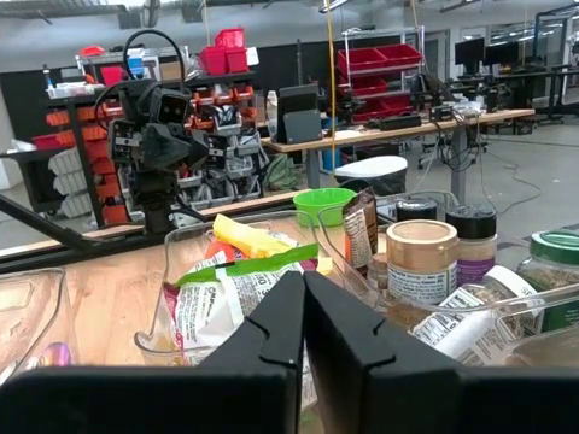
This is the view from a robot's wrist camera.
Relative to the camera, the spot at (399, 227) sits at a depth of 15 in.
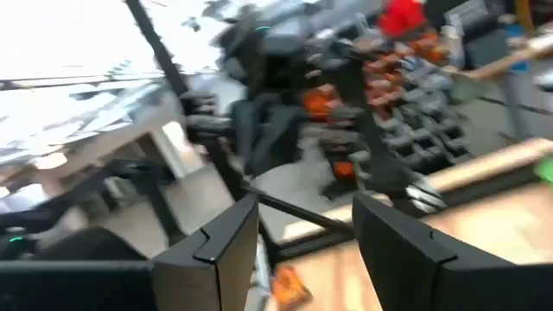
Relative to the camera, the spot at (421, 168) sits at a depth of 87 in.
